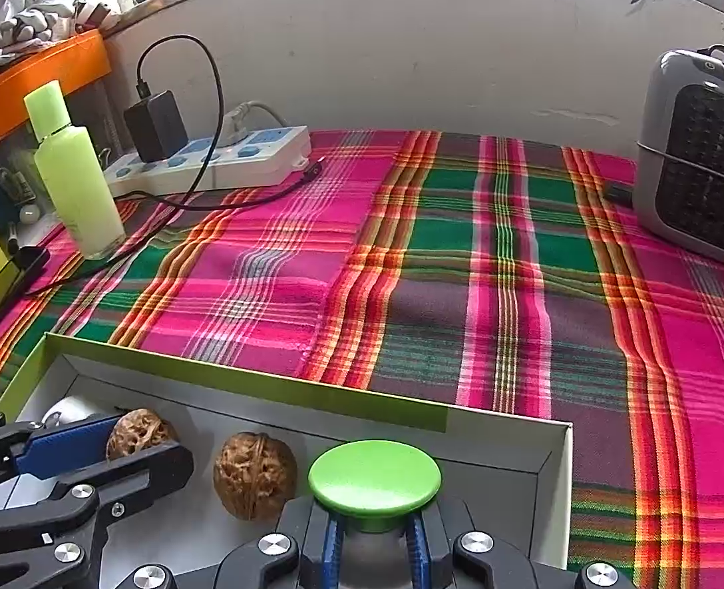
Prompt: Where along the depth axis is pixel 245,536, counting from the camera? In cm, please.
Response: 12 cm

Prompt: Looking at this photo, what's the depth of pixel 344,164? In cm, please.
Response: 34 cm

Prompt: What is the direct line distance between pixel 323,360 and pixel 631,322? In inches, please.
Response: 6 in

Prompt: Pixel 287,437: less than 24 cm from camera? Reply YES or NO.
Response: YES

